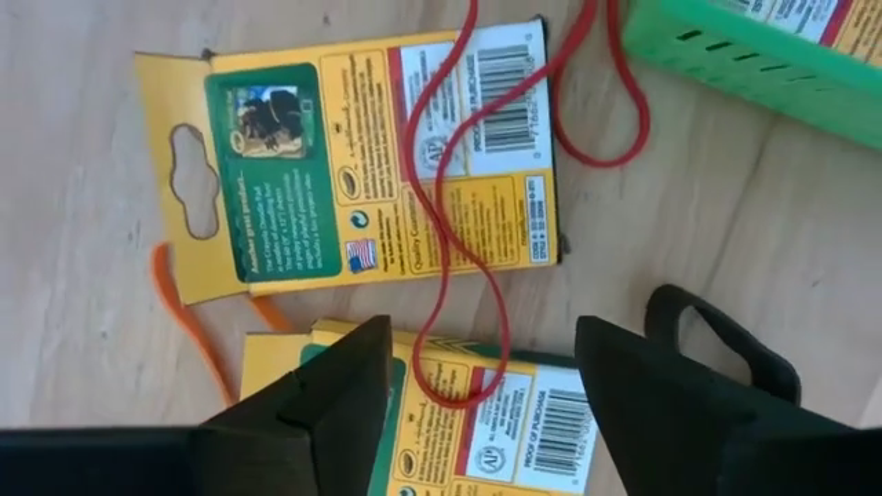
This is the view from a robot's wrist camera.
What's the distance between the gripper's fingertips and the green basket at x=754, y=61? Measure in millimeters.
approximately 83 mm
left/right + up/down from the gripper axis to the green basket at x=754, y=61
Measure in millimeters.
right 55 mm, up 61 mm
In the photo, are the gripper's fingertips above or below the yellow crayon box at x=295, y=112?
below
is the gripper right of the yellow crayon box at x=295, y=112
yes
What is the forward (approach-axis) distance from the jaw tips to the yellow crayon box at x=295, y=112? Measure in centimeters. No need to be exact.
approximately 4 cm
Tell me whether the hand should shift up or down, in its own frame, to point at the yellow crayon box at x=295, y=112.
up
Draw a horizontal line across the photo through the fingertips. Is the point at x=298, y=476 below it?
yes
